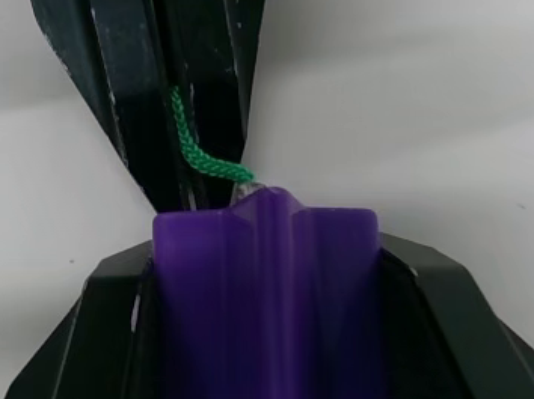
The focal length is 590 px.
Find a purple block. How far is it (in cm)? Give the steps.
Pixel: (267, 279)
Edges: (163, 313), (375, 300)
Apparent size = sqrt((375 - 163)^2 + (313 - 300)^2) = 212 px
Real size: about 2.9 cm
Distance from the camera = focal length * real size / apparent size = 590 * 2.9 / 212 = 8.1 cm
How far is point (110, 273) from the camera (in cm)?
7.8
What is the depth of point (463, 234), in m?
0.10
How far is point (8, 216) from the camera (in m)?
0.10
